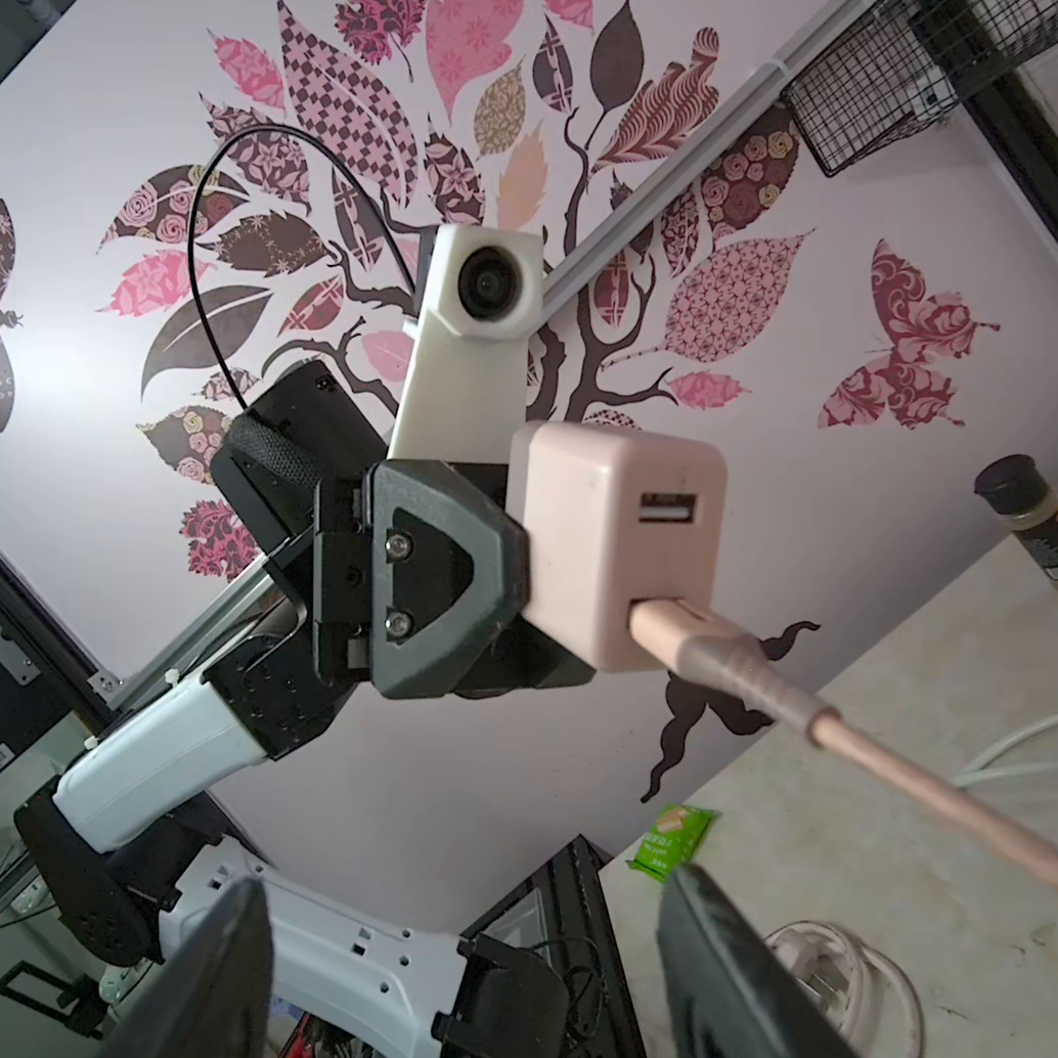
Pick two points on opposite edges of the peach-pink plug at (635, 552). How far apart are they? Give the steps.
Actual size ≈ 3.7 cm
Endpoints: (529, 541), (718, 561)
Apparent size = √((718 - 529)² + (561 - 541)²) = 190 px
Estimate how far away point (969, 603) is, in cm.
60.7
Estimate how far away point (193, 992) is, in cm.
6.9
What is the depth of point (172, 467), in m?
0.70
